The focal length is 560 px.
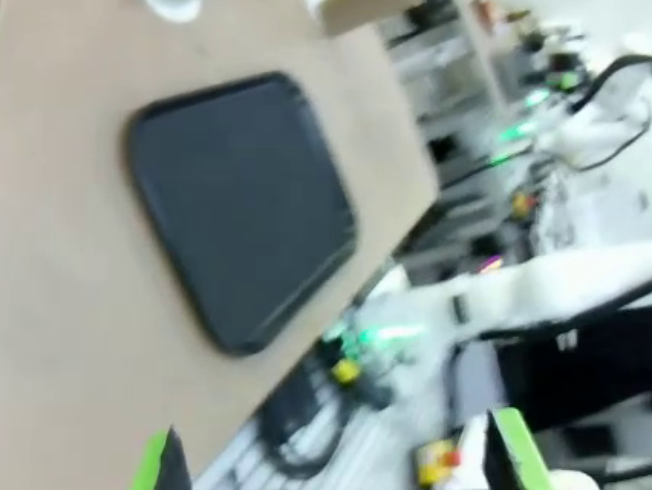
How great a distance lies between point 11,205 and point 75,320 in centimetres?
10.0

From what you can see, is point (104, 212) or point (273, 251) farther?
point (273, 251)

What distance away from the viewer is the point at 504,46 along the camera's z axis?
2142 millimetres

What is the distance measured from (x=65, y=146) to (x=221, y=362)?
0.242 meters

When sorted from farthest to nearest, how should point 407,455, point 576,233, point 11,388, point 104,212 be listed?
point 576,233, point 407,455, point 104,212, point 11,388

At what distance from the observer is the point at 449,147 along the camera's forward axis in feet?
8.114

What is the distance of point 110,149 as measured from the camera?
457mm

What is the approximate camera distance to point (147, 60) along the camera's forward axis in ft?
1.694

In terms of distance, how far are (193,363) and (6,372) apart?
18.2 cm

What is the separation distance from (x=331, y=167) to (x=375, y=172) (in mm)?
154

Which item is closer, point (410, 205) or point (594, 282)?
point (594, 282)

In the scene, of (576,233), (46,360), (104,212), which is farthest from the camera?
(576,233)

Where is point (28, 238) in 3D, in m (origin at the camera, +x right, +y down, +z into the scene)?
(-0.220, -0.005, 0.372)

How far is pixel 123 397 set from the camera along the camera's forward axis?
1.345 feet

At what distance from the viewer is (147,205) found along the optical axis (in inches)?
18.59

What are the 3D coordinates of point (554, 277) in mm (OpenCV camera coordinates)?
(372, 54, 853)

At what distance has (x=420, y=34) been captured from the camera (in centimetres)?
309.9

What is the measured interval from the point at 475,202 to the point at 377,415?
1.631 metres

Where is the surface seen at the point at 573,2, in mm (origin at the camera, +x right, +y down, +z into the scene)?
(2061, -1994, 4004)

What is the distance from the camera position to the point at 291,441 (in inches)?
30.66

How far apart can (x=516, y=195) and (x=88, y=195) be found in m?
2.225

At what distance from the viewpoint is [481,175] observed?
7.617ft

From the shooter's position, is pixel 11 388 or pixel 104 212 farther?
pixel 104 212
